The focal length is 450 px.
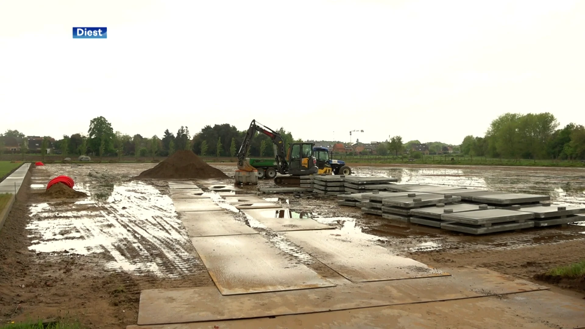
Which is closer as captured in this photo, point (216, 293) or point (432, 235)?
point (216, 293)

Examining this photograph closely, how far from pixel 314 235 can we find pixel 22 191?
16.4m

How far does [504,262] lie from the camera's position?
8.48 meters

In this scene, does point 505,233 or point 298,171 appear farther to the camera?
point 298,171

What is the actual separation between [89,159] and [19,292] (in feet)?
259

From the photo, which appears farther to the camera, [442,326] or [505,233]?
[505,233]

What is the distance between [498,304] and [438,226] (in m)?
6.12

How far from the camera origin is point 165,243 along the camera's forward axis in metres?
10.0

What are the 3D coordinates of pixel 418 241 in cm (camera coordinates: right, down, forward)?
(295, 181, 1052)

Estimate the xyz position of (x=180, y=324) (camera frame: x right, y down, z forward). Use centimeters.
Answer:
(-131, 187, 523)

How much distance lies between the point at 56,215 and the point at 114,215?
5.98 ft

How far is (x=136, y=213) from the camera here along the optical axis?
14898 mm

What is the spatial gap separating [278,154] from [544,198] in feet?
58.4

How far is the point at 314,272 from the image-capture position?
7551 millimetres

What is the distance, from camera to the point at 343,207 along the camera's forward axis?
16.7 metres

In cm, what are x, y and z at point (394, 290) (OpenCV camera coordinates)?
(150, 185, 659)

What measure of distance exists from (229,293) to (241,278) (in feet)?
2.49

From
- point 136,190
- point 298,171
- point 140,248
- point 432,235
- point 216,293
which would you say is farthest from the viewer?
point 298,171

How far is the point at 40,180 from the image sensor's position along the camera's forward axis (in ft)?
101

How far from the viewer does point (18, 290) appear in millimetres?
6688

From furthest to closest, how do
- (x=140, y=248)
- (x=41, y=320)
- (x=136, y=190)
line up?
(x=136, y=190), (x=140, y=248), (x=41, y=320)

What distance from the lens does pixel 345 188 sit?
66.1ft

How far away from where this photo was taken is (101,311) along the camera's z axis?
5766 millimetres
